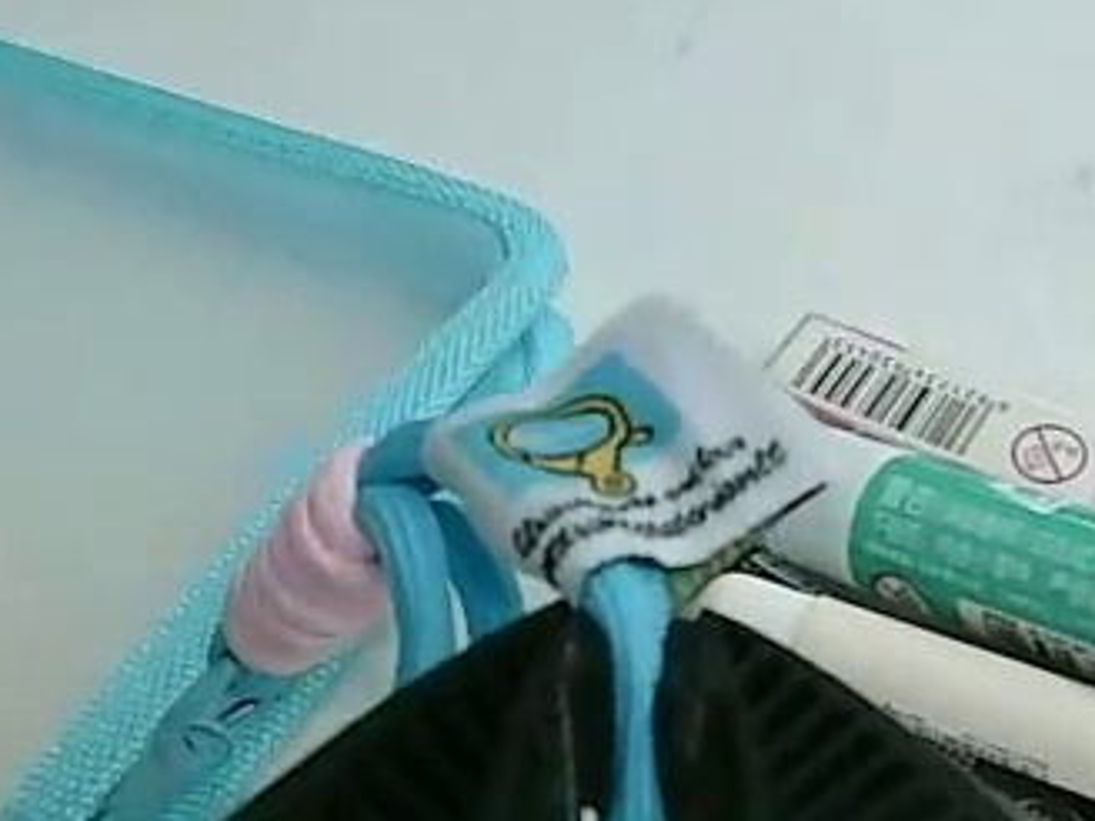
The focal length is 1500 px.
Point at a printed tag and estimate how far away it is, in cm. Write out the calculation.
Location: (655, 452)
Opposite edges: (494, 543), (763, 380)
Apparent size = √((763 - 494)² + (543 - 380)²) = 315 px
Actual size ≈ 3.1 cm
Depth = focal length · actual size / apparent size = 1500 · 3.1 / 315 = 14.8 cm
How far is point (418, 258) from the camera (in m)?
0.285
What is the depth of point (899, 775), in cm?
11.2
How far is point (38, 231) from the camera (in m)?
0.309
